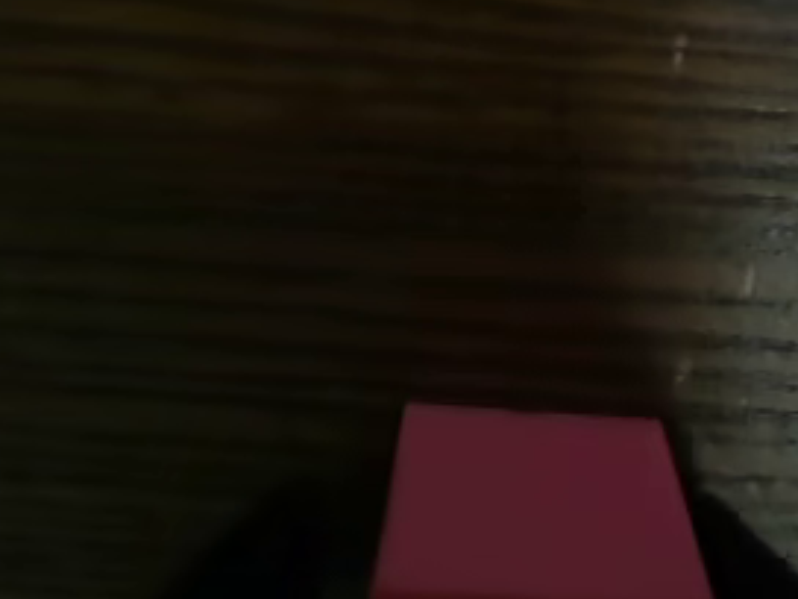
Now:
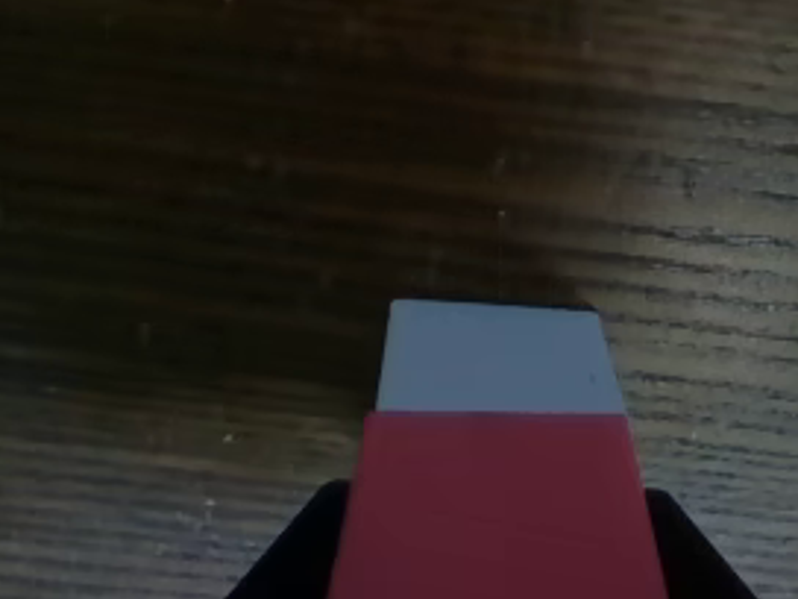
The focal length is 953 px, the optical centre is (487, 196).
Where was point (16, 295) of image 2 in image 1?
out of view
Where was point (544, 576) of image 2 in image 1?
on the gripper
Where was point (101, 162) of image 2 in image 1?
out of view
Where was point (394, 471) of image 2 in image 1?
on the gripper
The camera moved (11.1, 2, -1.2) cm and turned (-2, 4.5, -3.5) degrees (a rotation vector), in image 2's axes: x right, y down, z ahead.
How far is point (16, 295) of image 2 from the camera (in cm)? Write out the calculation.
In image 1: out of view, so can't triangulate
Depth ≈ 11.5 cm
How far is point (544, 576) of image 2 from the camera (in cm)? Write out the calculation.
In image 1: it moves with the camera, so can't triangulate
Depth ≈ 7.4 cm
